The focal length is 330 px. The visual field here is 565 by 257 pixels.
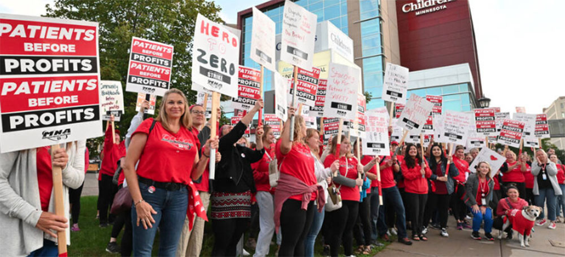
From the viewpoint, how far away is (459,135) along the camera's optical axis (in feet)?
29.5

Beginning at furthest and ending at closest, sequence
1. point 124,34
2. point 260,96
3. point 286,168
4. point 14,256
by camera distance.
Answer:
1. point 124,34
2. point 260,96
3. point 286,168
4. point 14,256

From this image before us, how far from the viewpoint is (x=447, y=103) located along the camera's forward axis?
3388 centimetres

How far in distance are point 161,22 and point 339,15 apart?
90.5 ft

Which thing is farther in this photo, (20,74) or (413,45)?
(413,45)

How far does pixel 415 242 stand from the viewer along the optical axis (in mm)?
6938

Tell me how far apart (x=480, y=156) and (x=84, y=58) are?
30.9 ft

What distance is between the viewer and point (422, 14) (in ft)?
141

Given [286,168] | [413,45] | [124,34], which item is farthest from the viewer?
[413,45]

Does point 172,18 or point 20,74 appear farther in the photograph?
point 172,18

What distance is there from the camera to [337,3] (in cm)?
3681

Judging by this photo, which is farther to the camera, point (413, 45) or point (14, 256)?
point (413, 45)

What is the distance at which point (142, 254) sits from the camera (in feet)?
8.96

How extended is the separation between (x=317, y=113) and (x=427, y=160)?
309 centimetres

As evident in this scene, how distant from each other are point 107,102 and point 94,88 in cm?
527

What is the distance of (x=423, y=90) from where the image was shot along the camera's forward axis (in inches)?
1395

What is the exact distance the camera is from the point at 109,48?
39.5 ft

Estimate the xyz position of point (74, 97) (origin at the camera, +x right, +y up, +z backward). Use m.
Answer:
(-1.62, 0.24, -2.59)

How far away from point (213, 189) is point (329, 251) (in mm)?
2861

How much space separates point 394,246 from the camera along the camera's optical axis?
6.60 m

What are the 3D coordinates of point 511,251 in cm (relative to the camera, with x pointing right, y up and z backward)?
(456, -244, -662)

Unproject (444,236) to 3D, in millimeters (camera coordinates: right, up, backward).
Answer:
(3689, -2457, -7547)

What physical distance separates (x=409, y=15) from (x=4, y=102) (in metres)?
47.8
